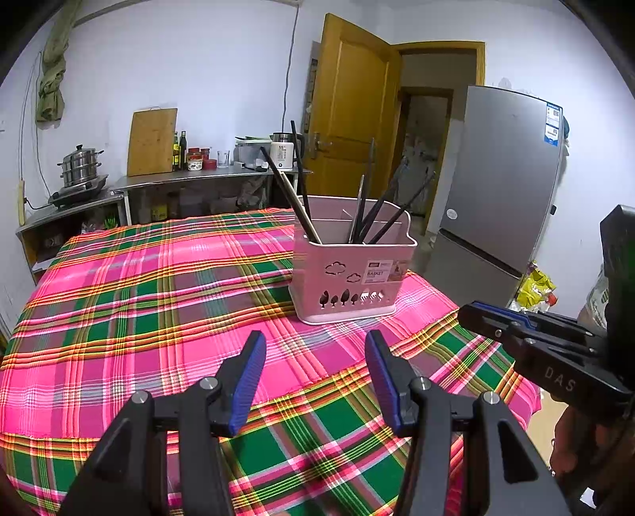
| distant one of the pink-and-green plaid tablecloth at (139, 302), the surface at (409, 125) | the surface at (409, 125) |
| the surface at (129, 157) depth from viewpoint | 1.09 m |
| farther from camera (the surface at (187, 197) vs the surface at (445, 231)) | the surface at (187, 197) |
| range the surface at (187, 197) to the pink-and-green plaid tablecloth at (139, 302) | 1.34 m |
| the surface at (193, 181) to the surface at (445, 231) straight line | 1.50 m |
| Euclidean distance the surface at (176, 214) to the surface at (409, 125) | 3.31 m |
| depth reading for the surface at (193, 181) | 1.36 m |
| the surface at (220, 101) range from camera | 1.27 m |
